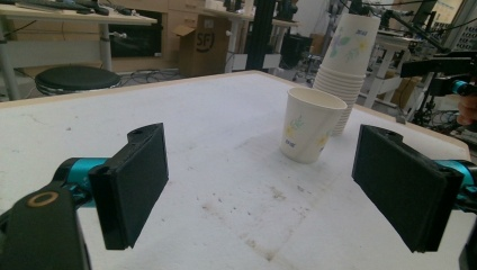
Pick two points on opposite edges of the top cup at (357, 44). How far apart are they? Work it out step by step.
Physical size: about 5.7 cm
Edges: (333, 37), (372, 49)
Apparent size = sqrt((372 - 333)^2 + (49 - 37)^2) = 41 px
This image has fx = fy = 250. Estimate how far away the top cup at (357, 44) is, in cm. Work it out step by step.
Depth = focal length * physical size / apparent size = 250 * 5.7 / 41 = 34.8 cm
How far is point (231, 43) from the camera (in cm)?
235.1
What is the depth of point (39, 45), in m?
1.46
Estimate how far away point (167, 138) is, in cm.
31.4
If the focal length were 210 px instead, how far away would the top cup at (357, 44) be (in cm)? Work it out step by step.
Depth = focal length * physical size / apparent size = 210 * 5.7 / 41 = 29.2 cm
